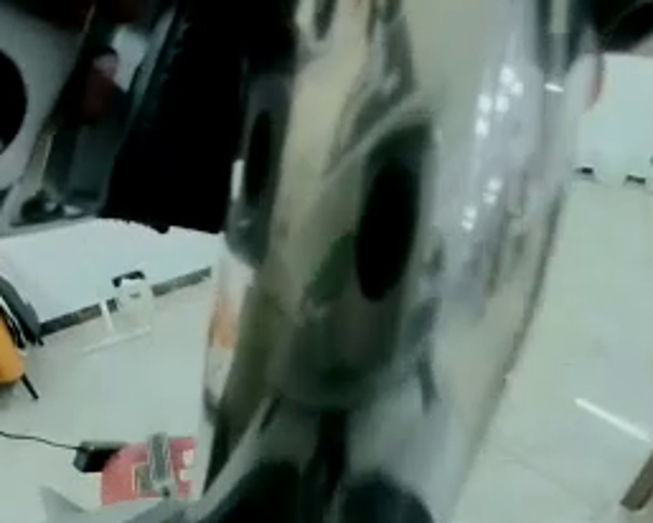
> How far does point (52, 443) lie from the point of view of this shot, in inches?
39.1 in or so.
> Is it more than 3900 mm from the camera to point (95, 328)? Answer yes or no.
No
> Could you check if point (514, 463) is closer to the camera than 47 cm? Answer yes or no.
No
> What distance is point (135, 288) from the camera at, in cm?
It's roughly 183.1 cm from the lens.
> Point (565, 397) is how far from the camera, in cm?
I'd say 120.7 cm.
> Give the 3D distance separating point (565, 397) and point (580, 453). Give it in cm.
It comes to 24.9 cm.
